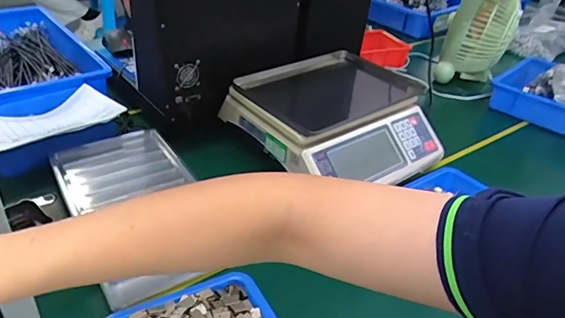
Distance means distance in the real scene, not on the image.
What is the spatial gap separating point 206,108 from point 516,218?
0.615 meters

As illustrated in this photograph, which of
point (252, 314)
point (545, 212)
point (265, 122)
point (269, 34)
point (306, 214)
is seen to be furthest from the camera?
point (269, 34)

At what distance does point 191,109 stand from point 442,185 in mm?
434

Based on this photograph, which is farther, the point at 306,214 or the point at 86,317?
the point at 86,317

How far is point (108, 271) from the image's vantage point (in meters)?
0.316

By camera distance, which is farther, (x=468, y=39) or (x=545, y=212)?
(x=468, y=39)

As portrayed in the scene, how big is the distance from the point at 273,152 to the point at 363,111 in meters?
0.262

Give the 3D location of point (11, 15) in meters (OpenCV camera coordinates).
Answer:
(-0.638, -0.338, 1.042)

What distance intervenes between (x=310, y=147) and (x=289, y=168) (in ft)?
0.154

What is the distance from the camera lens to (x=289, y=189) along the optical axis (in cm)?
31.7

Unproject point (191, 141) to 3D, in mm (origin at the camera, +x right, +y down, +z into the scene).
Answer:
(-160, -31, 787)

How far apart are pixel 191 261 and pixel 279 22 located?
23.64 inches

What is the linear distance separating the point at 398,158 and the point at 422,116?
0.103 meters

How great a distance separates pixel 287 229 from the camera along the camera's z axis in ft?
1.043

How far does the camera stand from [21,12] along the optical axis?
105.6cm

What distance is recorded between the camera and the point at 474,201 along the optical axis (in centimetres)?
26.7

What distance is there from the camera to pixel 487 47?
1.028m

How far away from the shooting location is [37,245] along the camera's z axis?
307 mm

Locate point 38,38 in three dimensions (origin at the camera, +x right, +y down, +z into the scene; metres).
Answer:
(-0.552, -0.271, 1.003)

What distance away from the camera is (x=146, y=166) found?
2.271 ft

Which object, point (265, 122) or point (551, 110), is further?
point (551, 110)

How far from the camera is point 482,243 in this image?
254 mm

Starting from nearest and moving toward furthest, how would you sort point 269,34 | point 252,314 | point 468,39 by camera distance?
point 252,314, point 269,34, point 468,39
